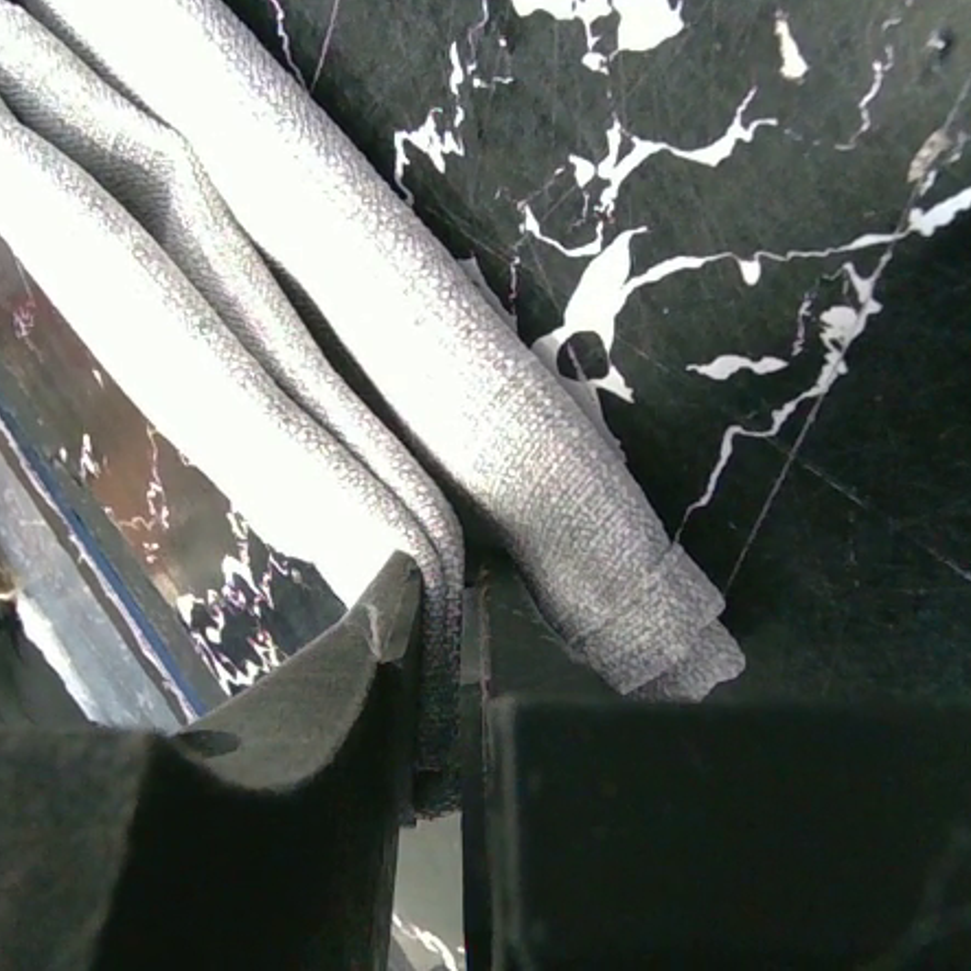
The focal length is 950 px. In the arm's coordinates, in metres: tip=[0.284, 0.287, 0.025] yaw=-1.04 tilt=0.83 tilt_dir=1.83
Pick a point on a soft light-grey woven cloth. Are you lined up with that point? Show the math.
Soft light-grey woven cloth: pixel (136, 187)
Going straight down, the gripper lands at: (493, 536)
Gap right in the picture ≈ -0.058 m
Gap up in the picture ≈ 0.048 m
Picture right, in the arm's axes = (cos(yaw), sin(yaw)) = (cos(-1.04), sin(-1.04)) = (0.506, -0.862)
Picture up, in the arm's axes = (-sin(yaw), cos(yaw)) = (0.862, 0.506)
Move = gap right × picture right + gap up × picture up = -0.058 × (0.506, -0.862) + 0.048 × (0.862, 0.506) = (0.012, 0.074) m
Goal = tip + move = (0.284, 0.287) + (0.012, 0.074) = (0.296, 0.361) m
Distance to move = √(0.012² + 0.074²) = 0.075 m
Lined up (within 0.02 m)? 0.075 ≥ 0.02, so no
